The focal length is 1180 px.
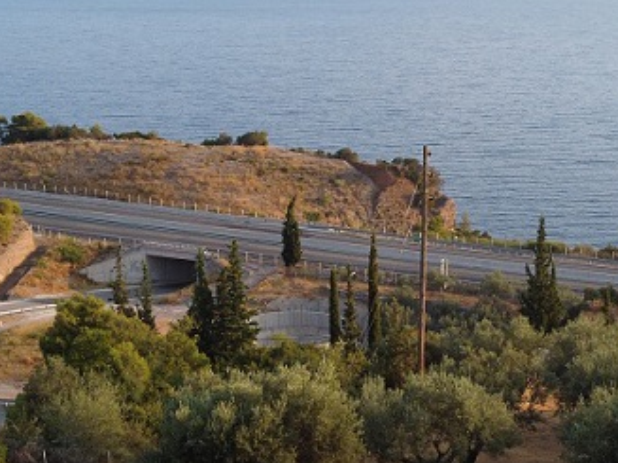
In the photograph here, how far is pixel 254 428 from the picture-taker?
19.0m

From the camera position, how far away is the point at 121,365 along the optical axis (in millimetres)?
27880

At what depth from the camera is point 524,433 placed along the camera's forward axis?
27.8m

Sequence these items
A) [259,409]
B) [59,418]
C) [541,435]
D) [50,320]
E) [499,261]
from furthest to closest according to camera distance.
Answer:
1. [499,261]
2. [50,320]
3. [541,435]
4. [59,418]
5. [259,409]

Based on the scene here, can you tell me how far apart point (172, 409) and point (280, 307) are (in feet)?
96.1

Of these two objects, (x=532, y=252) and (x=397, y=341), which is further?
(x=532, y=252)

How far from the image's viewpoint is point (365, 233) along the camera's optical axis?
6577cm

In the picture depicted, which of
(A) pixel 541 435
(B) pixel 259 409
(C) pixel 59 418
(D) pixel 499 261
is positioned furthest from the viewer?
(D) pixel 499 261

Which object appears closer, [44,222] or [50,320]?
[50,320]

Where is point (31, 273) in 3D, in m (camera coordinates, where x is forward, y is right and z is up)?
(57.39, -13.14, -2.02)

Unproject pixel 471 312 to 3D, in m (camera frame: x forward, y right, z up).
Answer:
(44.68, 6.21, -3.10)

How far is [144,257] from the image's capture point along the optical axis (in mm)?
58712

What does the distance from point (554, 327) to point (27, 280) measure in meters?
27.7

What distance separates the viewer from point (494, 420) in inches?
855

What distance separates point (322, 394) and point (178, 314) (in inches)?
1178

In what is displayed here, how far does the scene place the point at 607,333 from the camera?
30.7 m

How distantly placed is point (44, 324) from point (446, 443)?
1087 inches

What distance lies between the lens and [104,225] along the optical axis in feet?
217

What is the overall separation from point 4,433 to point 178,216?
45270mm

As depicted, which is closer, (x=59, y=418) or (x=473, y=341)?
(x=59, y=418)

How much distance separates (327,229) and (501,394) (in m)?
40.5

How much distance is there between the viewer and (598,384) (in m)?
25.6

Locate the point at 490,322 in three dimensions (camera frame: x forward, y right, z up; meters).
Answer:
(36.20, 5.62, -2.81)
